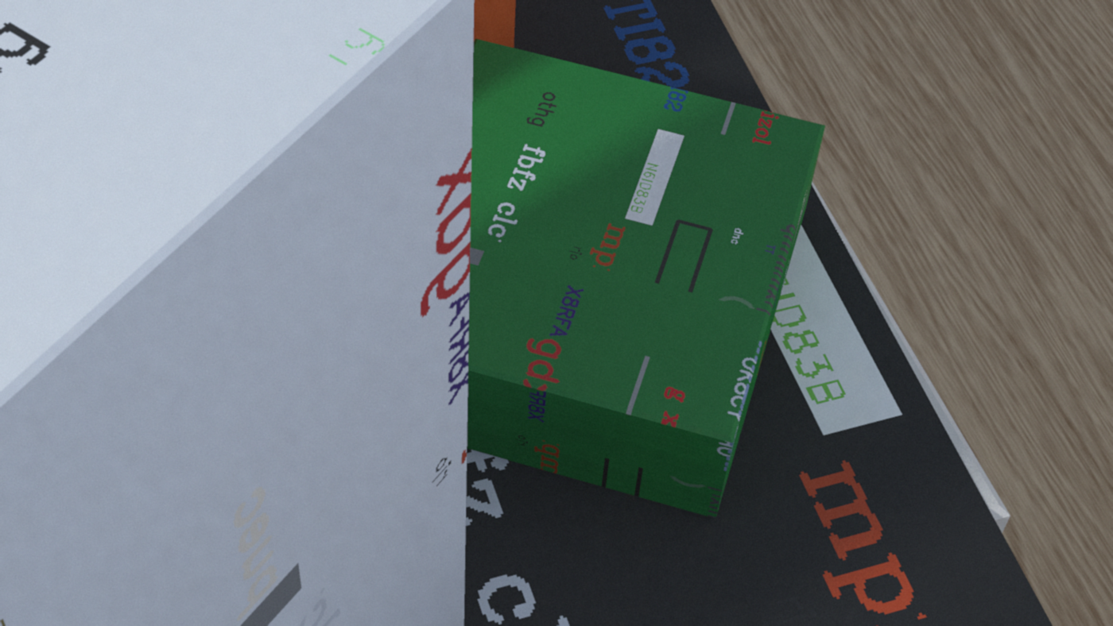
Input: the depth at the point at (300,72) (centimeters)? Roughly is fine.
Output: 20cm
Input: Work out how far the box at (623,271) is from the camera's viewpoint. Answer in centimeters. Roughly is fine.
Output: 36cm
Input: How far is the box at (623,271) to the point at (83,399) (centimeters)? Roughly is fine.
Output: 18cm
Input: Camera-to-point at (647,158) range (centimeters)? Roughly is fine.
Output: 38cm
Input: Depth to the point at (603,272), please. Answer in centimeters. Roughly is fine.
Output: 36cm
